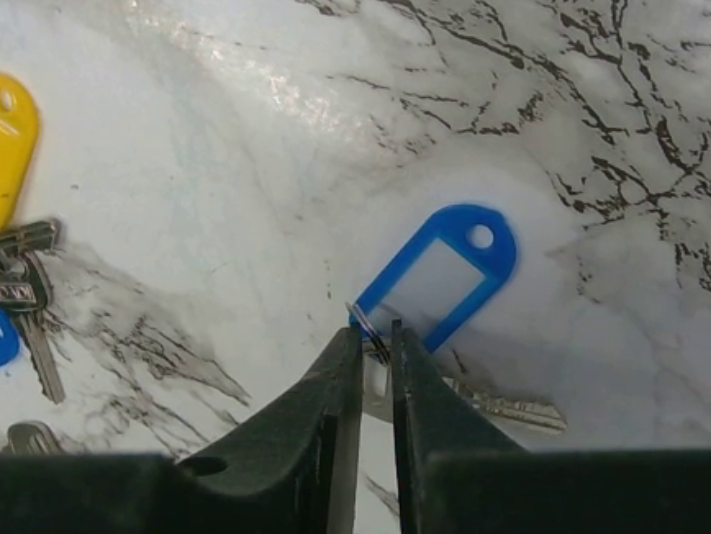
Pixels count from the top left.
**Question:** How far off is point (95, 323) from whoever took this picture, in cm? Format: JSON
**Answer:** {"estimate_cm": 19.4}

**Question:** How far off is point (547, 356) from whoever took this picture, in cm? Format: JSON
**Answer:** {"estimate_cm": 14.5}

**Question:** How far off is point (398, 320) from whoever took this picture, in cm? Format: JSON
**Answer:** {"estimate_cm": 15.3}

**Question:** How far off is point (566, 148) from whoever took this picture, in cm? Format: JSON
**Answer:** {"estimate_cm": 12.6}

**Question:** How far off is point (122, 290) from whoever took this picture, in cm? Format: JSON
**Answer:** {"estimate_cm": 18.6}

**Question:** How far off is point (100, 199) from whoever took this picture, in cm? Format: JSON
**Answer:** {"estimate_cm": 17.6}

